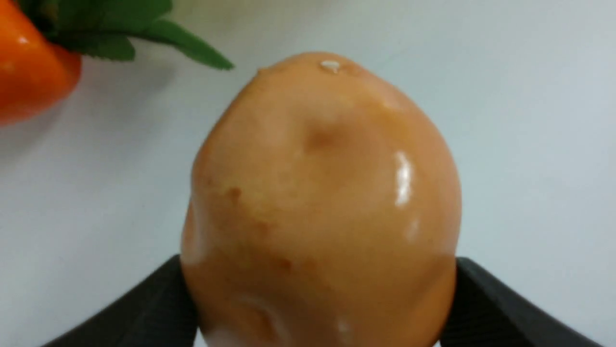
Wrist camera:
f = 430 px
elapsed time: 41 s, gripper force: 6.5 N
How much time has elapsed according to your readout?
The elapsed time is 41 s.
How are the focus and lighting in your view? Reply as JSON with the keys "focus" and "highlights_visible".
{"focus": "soft", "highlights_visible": true}
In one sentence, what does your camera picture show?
A rounded, glossy orange-brown object that looks like a potato sits between dark gripper fingers over a pale surface, with part of a bright orange item with green leaves at the upper left.
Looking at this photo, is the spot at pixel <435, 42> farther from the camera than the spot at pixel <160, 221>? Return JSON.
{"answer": false}
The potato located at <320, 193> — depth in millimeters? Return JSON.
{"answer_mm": 87}
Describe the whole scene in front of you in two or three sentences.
A shiny, lumpy orange-brown object fills the middle of the view, with dark gripper fingers on either side of its lower part. Behind it is a plain, pale grey surface. In the upper left corner, part of a bright orange object with green leaves can be seen.
